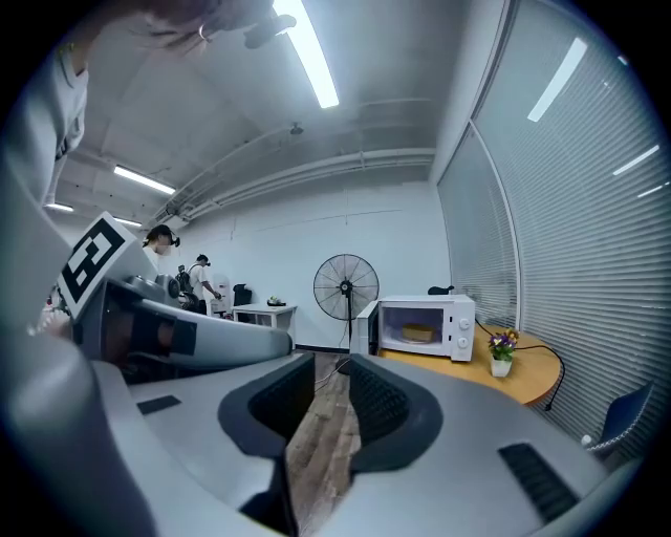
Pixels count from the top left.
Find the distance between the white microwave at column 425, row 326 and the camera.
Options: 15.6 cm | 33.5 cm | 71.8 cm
71.8 cm

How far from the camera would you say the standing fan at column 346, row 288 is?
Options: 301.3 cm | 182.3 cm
182.3 cm

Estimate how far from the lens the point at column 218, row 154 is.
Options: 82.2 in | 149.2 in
82.2 in

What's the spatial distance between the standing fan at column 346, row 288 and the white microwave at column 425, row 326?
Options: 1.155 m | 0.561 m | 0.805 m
1.155 m

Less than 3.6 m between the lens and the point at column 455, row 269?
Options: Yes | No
Yes

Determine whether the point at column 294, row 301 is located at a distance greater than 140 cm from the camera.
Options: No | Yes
Yes

